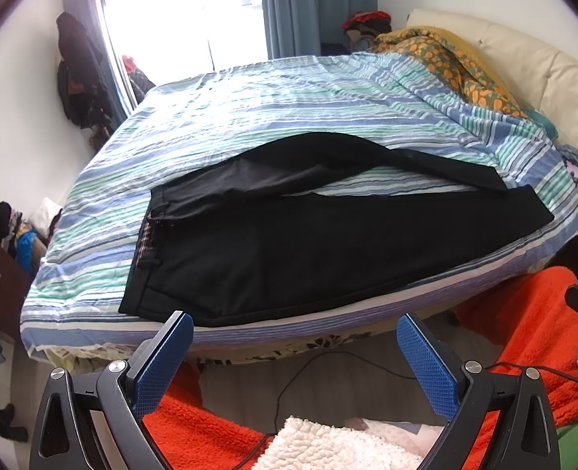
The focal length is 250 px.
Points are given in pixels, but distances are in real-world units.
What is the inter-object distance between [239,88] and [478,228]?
3.784 ft

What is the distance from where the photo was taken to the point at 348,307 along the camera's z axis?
13.44 inches

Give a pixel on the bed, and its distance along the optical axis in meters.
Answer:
(256, 98), 0.898 meters

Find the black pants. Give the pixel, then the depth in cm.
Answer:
(296, 239), 40.0 cm

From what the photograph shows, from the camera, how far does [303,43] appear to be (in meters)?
1.880

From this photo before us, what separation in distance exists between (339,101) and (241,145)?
480 mm

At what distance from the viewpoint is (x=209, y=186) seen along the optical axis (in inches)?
19.83

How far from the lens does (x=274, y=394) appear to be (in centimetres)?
67.1

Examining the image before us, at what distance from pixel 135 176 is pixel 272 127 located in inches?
16.71

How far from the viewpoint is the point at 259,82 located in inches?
43.18

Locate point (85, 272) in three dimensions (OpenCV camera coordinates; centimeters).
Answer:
(-41.8, 7.2, 37.1)

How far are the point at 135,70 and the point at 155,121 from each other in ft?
7.544

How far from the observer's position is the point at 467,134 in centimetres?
62.3

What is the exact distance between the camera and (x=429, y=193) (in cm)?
43.9

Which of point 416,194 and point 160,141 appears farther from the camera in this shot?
point 160,141

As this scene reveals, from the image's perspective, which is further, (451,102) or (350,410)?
(451,102)

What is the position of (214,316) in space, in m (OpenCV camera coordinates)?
(-0.107, 0.116, 0.326)

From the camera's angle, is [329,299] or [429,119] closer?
[329,299]

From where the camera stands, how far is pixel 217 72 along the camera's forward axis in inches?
54.89
